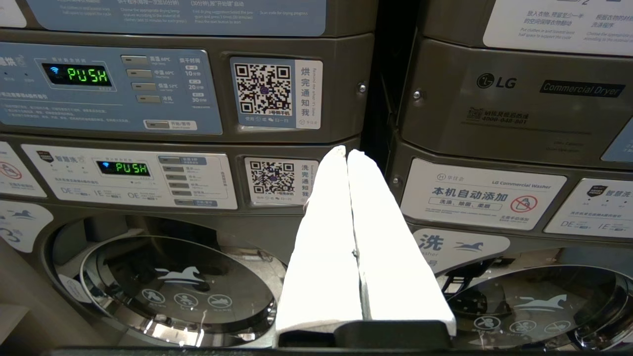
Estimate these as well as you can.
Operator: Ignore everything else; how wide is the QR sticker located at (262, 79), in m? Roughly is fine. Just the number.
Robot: 0.06
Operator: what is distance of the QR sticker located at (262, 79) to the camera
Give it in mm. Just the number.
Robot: 356
